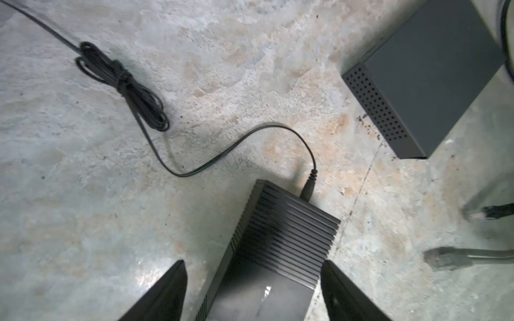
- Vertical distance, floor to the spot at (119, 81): 0.023 m
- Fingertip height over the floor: 0.052 m
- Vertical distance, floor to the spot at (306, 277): 0.027 m
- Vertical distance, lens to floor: 0.148 m
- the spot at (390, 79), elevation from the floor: 0.025 m
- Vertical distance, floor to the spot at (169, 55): 0.000 m
